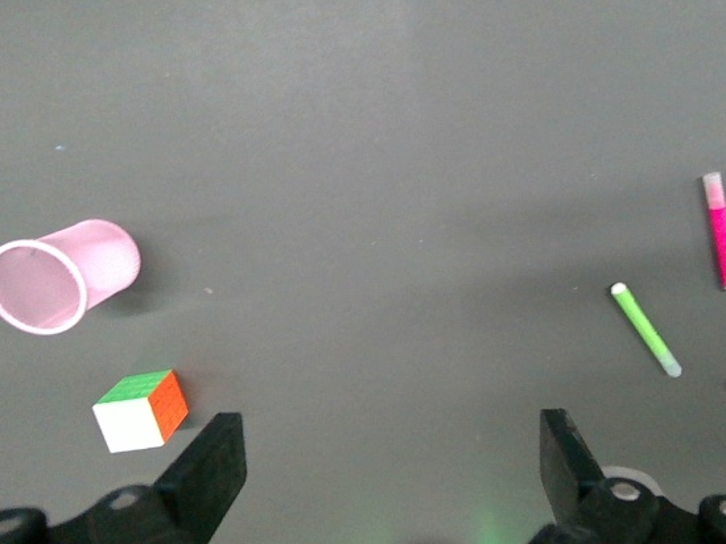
Which side of centre, left or right, is the only one the pink cup is absent from?
(A) left
(B) right
-> B
To slide the pink cup away from the centre of the photo, which side of it should I push, right or left?
(A) left
(B) right
-> B
